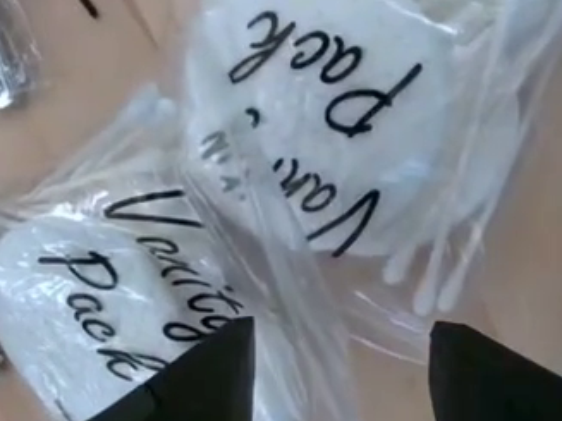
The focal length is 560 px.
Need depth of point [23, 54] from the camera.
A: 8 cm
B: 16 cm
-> B
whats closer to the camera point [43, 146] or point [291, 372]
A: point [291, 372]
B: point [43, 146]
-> A
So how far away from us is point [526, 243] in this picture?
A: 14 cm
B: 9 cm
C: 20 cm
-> A
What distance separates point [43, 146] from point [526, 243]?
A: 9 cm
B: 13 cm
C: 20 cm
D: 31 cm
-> B
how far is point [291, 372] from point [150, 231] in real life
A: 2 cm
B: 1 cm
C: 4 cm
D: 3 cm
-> C
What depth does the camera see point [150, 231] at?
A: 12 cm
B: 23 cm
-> A
